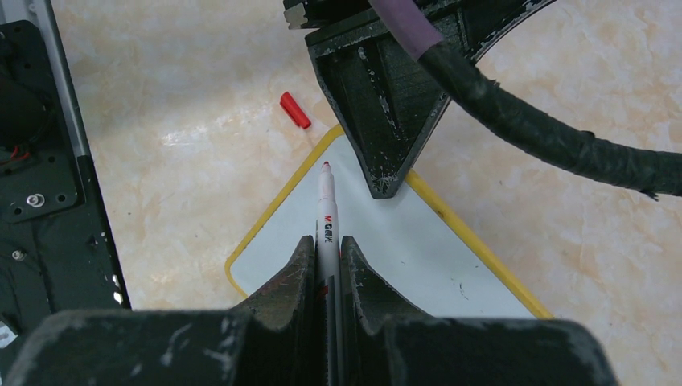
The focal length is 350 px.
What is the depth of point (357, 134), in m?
0.168
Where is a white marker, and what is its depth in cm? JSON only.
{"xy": [327, 264], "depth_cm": 11.1}
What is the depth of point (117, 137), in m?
0.352
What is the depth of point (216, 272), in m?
0.343
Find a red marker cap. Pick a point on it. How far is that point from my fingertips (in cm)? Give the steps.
Where the fingertips would meet: pixel (331, 243), depth: about 14.9 cm
Red marker cap: pixel (289, 106), depth: about 35.8 cm
Forward = object depth - fingertip depth = 35.8 - 14.9 = 20.9 cm
Right of the fingertips: about -4.9 cm
Down from the fingertips: about -11.2 cm
Straight-line distance = sqrt(forward^2 + right^2 + down^2) = sqrt(20.9^2 + (-4.9)^2 + (-11.2)^2) = 24.2 cm
